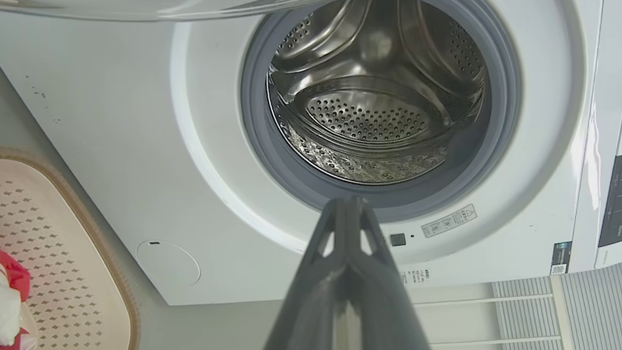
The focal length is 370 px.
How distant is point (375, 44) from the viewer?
30.91 inches

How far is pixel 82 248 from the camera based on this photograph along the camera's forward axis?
466mm

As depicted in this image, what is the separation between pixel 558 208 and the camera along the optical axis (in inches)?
18.30

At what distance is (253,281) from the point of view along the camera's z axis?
2.128ft

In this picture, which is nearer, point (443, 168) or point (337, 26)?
point (443, 168)

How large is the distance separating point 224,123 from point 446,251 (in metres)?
0.373

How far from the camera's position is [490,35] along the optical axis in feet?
1.280

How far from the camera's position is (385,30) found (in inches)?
30.08

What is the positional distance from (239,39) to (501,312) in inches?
76.74

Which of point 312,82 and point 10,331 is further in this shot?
point 312,82

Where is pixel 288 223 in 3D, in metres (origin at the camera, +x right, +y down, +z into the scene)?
(-0.035, 0.076, 0.581)

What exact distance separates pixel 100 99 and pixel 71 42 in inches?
2.85

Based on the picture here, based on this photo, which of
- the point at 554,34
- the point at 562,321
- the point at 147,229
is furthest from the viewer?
the point at 562,321

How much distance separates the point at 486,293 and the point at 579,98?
67.91 inches

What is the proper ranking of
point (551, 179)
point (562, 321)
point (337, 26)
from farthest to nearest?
point (562, 321), point (337, 26), point (551, 179)

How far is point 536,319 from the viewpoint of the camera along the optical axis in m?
1.731

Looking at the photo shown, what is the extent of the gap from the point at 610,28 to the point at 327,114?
604 millimetres

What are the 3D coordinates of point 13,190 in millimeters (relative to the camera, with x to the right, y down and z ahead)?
(-324, 17, 431)

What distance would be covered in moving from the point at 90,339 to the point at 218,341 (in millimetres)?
459

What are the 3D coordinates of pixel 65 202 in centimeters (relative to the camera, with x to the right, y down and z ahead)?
(-27.4, 3.2, 44.1)

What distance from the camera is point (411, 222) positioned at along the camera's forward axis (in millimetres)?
543

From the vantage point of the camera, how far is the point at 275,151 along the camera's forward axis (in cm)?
52.2

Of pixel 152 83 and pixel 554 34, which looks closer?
pixel 554 34
